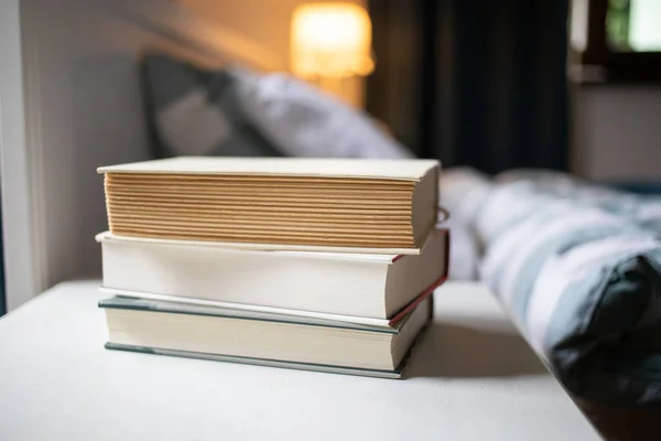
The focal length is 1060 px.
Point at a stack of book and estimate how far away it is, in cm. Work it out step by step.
Location: (272, 260)
Edge pixels: (104, 257), (444, 264)
Size in pixels = √((444 - 104)² + (264 - 257)²) = 340 px
Real size ≈ 22.4 cm
Depth = focal length · real size / size in pixels = 1060 · 22.4 / 340 = 69.8 cm
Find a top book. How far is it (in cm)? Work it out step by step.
Location: (277, 200)
Edge pixels: (108, 196), (435, 203)
Size in pixels = √((435 - 108)² + (203 - 196)²) = 327 px
Real size ≈ 21.4 cm
Depth = focal length · real size / size in pixels = 1060 · 21.4 / 327 = 69.4 cm
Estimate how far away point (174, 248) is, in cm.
71.3
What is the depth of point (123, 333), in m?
0.732
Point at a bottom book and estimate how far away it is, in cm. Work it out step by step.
Location: (264, 336)
Edge pixels: (109, 326), (410, 350)
Size in pixels = √((410 - 109)² + (350 - 326)²) = 302 px
Real size ≈ 20.2 cm
Depth = focal length · real size / size in pixels = 1060 · 20.2 / 302 = 70.9 cm
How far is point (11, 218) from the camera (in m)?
0.861
